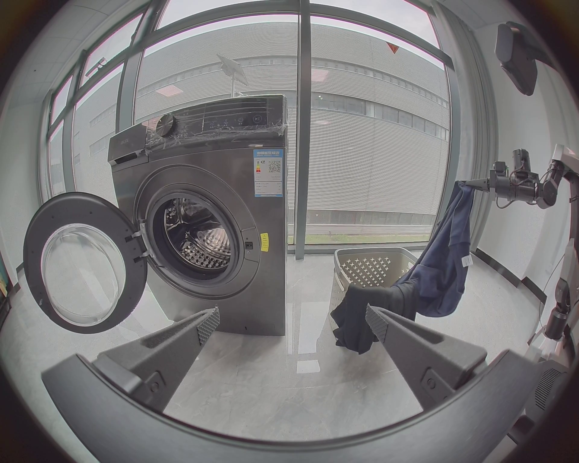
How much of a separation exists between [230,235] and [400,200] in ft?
4.524

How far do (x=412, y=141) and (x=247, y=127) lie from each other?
1349mm

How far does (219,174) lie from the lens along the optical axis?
0.341m

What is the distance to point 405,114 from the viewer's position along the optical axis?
856mm

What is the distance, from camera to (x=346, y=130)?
93.5 centimetres

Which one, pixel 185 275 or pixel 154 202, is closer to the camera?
pixel 154 202

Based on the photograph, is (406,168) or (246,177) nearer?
(246,177)

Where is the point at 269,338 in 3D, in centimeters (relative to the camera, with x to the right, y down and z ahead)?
(-9.1, 47.3, 59.8)

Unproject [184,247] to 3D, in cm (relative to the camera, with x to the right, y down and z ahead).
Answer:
(-41.4, 6.7, 54.4)

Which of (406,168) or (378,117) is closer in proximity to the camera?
(378,117)

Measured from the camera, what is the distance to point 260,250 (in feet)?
1.387

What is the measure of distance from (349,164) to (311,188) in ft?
1.076

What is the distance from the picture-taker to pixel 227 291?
0.492 m

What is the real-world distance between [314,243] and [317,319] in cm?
70.0

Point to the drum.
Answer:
[193,237]

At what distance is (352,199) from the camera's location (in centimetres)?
116.1

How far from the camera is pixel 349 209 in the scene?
47.13 inches

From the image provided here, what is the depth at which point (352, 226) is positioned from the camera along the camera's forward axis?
4.161 ft
